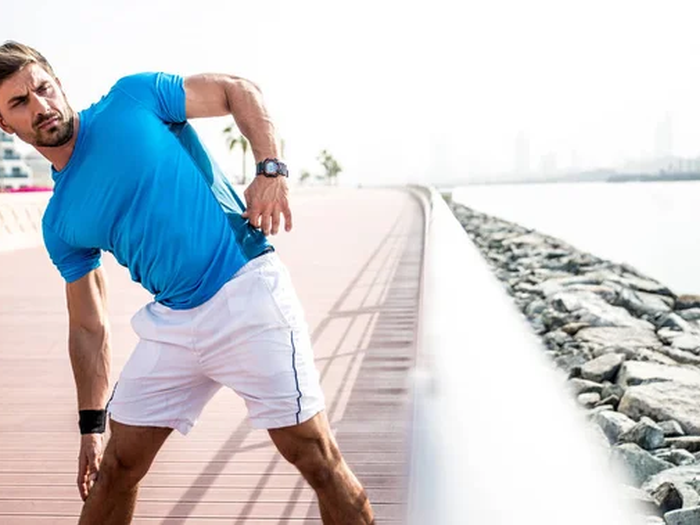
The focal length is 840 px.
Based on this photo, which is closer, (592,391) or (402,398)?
(402,398)

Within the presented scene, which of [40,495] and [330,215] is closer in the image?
[40,495]

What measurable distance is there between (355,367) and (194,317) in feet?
12.7

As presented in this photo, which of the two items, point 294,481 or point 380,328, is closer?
point 294,481

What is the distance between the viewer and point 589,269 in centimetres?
1725

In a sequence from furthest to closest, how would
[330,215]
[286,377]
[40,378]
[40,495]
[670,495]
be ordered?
[330,215] → [40,378] → [670,495] → [40,495] → [286,377]

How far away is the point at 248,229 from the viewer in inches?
85.9

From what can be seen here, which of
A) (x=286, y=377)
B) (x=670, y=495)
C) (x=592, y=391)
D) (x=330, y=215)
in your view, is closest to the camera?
(x=286, y=377)

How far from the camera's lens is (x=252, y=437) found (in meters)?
4.53

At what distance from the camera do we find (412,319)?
7897mm

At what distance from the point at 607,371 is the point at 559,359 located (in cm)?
97

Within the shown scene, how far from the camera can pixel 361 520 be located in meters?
2.12

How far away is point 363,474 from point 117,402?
1.76 meters

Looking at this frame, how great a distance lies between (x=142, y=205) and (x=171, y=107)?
273 mm

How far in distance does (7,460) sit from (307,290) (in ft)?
20.3

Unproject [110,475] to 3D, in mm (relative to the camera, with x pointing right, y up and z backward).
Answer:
(-669, -596, -2351)

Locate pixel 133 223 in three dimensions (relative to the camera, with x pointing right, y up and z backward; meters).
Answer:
(-0.54, 0.10, -2.10)

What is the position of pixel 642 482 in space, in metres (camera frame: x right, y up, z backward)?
(1.71, -1.29, -4.93)

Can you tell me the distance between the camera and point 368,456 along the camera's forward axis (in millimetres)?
4054

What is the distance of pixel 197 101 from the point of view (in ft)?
7.23

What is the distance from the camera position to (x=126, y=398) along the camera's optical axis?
2285 millimetres

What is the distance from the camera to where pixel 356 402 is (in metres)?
5.05

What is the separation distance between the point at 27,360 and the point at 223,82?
200 inches
